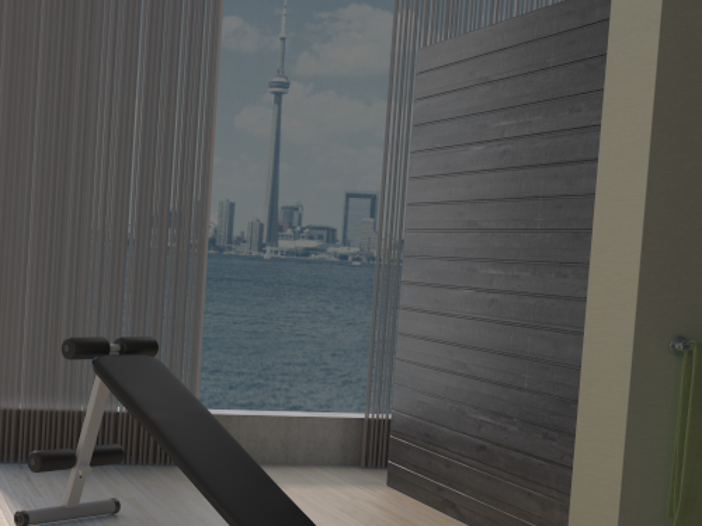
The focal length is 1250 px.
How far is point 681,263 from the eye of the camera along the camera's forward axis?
2.88 metres

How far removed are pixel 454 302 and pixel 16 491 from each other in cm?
211

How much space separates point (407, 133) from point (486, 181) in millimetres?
1308

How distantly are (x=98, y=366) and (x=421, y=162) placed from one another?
2180 mm

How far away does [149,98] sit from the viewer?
613 cm

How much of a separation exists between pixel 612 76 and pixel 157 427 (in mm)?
2073

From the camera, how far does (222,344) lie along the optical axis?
1425 inches

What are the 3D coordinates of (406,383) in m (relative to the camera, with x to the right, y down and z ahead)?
(0.26, 0.58, 6.03)

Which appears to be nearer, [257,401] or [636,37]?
[636,37]

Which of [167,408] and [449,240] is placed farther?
[449,240]

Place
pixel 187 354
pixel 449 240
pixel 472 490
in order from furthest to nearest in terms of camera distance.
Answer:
pixel 187 354 → pixel 449 240 → pixel 472 490

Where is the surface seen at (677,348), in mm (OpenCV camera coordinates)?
(727, 194, 2870)

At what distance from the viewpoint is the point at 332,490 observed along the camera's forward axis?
5917mm

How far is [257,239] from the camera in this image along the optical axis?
36.1 meters

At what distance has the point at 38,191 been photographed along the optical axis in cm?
594

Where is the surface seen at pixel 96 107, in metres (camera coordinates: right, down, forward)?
(-1.25, -0.76, 6.05)

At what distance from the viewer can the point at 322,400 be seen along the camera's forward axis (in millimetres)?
35772

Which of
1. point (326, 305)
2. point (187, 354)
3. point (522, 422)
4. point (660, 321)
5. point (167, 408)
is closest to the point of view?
point (660, 321)

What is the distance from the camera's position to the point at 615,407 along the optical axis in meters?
2.88

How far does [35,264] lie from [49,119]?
70 centimetres

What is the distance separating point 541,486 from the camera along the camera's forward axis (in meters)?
4.83

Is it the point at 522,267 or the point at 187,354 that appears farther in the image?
the point at 187,354

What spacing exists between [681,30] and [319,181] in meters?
33.1
